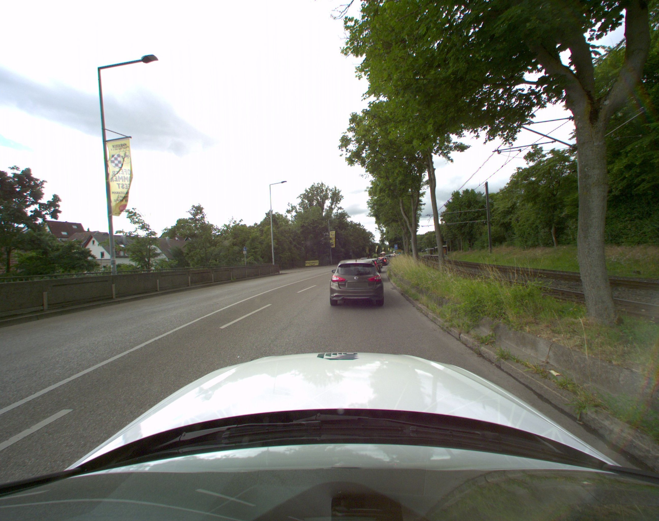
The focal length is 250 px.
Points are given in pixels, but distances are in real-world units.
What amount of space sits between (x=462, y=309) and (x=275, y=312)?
4.88 metres

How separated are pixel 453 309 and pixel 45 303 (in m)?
11.4

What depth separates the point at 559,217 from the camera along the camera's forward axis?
21979 mm

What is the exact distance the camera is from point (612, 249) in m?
17.6

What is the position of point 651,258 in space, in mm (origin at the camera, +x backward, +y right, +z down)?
(-13476, 17329, -55)

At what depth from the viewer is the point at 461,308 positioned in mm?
5045

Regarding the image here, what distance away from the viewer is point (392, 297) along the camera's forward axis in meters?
9.52

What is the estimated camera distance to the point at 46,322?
6.54 meters

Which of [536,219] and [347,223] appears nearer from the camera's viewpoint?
[536,219]

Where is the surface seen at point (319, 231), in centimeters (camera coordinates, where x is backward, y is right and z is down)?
(-5119, -310, -564)

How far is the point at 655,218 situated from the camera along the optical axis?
14963 millimetres

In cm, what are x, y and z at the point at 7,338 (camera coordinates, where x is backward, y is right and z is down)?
(-510, -676, 163)

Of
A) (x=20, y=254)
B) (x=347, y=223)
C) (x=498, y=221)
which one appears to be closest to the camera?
(x=20, y=254)

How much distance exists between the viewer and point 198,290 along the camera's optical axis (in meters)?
13.1

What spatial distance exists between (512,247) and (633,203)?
18506mm

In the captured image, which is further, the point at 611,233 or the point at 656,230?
the point at 611,233

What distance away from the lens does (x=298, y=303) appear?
8.51 meters

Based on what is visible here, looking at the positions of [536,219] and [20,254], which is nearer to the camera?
[20,254]

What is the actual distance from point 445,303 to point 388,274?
1342 cm

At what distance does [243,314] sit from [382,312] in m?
3.93

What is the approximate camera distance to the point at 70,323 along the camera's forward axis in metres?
6.27

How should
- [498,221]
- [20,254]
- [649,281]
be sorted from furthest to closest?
[498,221] > [20,254] > [649,281]

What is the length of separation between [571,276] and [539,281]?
13460mm
